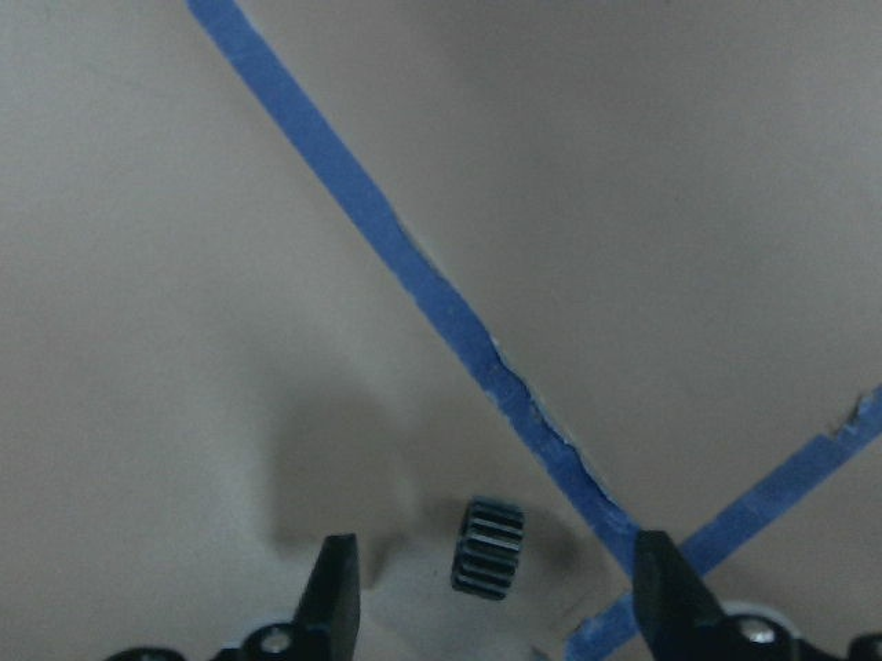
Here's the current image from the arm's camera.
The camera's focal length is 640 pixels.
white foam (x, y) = Not in this picture.
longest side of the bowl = No bowl in view.
